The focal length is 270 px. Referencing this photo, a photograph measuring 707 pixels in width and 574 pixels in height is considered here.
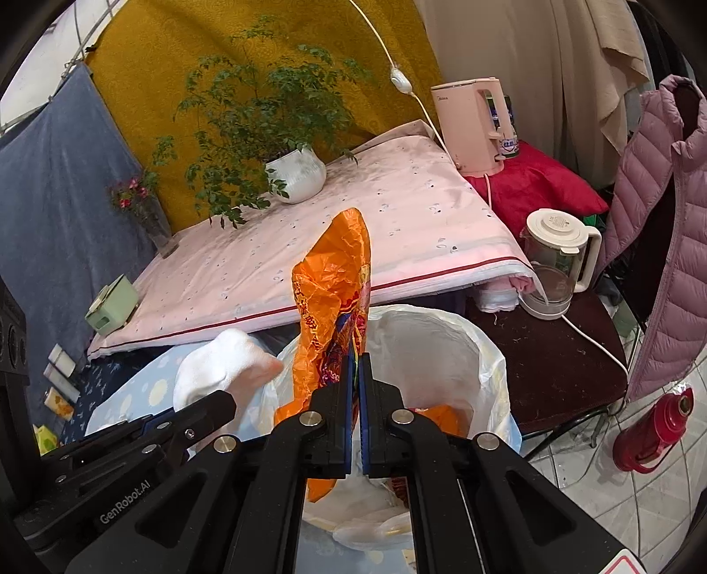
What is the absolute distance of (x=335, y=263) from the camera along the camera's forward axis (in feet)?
0.47

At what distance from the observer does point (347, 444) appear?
72mm

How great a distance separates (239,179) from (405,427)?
2.289ft

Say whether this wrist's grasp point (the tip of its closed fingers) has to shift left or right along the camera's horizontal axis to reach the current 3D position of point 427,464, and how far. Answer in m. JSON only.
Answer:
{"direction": "right", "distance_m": 0.017}

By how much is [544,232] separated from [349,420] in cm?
51.5

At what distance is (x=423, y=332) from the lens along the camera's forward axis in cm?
30.9

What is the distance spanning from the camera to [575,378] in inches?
15.44

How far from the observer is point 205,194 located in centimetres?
54.4

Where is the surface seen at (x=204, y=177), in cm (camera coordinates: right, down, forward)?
(-35.8, -28.4, 53.3)

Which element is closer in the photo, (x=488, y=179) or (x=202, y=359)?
(x=202, y=359)

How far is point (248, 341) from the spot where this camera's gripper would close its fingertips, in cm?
7.1

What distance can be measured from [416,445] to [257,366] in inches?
4.46

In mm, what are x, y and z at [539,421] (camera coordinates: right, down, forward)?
(333, 225, 375)

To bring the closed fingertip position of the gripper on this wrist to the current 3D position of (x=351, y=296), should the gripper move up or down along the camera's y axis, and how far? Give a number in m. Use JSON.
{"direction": "up", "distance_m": 0.037}

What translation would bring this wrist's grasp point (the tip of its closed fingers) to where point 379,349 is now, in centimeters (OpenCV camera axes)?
(3.1, 3.1, 22.3)

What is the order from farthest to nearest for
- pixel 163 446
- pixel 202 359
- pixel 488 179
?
1. pixel 488 179
2. pixel 202 359
3. pixel 163 446

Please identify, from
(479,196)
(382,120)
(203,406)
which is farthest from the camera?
(382,120)

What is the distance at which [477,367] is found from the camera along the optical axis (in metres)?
0.25

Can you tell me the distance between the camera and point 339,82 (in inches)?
24.27

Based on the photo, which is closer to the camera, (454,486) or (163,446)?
(454,486)

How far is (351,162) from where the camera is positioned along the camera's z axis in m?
0.81

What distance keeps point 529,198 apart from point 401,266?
0.44 m

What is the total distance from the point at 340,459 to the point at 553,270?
0.60 metres

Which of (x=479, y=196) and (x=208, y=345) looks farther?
(x=479, y=196)

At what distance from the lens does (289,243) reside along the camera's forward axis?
0.52 m

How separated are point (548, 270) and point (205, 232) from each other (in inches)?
43.48

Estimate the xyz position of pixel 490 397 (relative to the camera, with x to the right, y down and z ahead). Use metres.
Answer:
(0.116, 0.086, 0.204)
